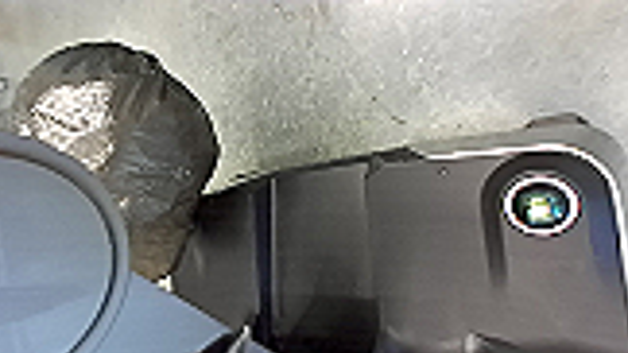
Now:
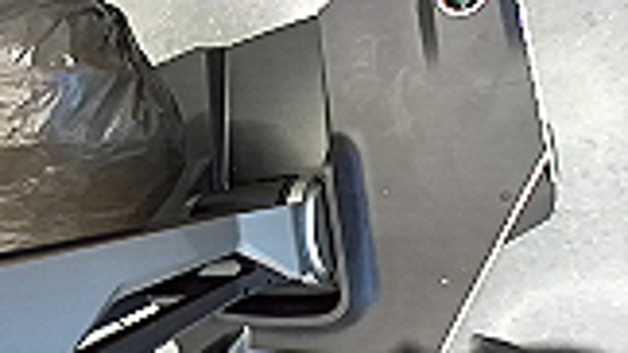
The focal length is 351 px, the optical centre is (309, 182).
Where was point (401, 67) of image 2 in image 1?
[461, 275]
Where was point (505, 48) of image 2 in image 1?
[599, 287]
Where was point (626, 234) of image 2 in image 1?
out of view
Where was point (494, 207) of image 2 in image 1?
out of view
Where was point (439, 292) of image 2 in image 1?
out of view
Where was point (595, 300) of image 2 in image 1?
out of view
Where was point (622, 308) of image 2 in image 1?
out of view
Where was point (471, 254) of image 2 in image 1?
out of view
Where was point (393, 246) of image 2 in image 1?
out of view
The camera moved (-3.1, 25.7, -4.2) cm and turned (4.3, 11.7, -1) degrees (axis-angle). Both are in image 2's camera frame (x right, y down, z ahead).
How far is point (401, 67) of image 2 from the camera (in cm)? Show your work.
In image 1: (461, 275)
Lens distortion: small
Corrected for the turn = (461, 275) rotated by (-4.3, -11.7, 1) degrees = (382, 299)
Shift in y = 299 − 67 = 232 px
Pixels from centre = 299 − 182 = 117 px
Depth = (focal length × move down − pixels from centre × move ahead) ÷ shift = (351 × 25.7 − 117 × (-4.2)) ÷ 232 = (9020.7 − (-491.4)) ÷ 232 = 9512.1 ÷ 232 = 41.0 cm
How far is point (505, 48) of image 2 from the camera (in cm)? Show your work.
In image 1: (599, 287)
Lens distortion: small
Corrected for the turn = (599, 287) rotated by (-4.3, -11.7, 1) degrees = (498, 305)
Shift in y = 305 − 48 = 257 px
Pixels from centre = 305 − 182 = 123 px
Depth = (focal length × move down − pixels from centre × move ahead) ÷ shift = (351 × 25.7 − 123 × (-4.2)) ÷ 257 = (9020.7 − (-516.6)) ÷ 257 = 9537.3 ÷ 257 = 37.1 cm
